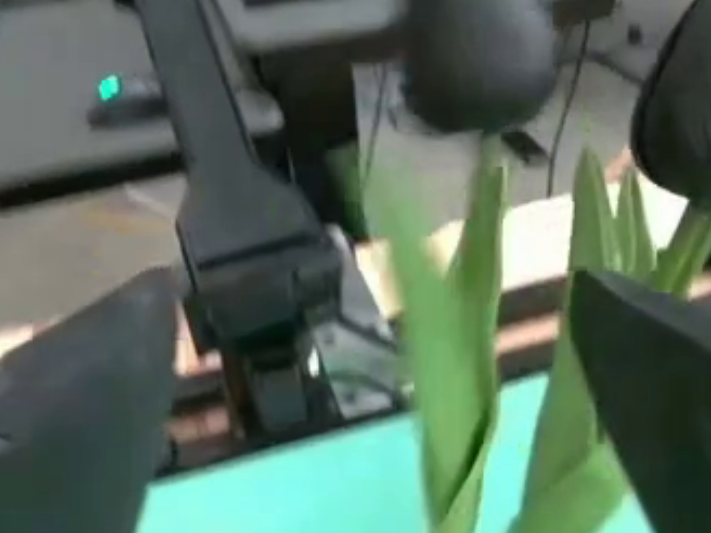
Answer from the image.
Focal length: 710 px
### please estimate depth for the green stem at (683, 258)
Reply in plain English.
I'd say 14.5 centimetres.

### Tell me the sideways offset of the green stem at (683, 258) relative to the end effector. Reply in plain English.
About 6.4 centimetres right, I think.

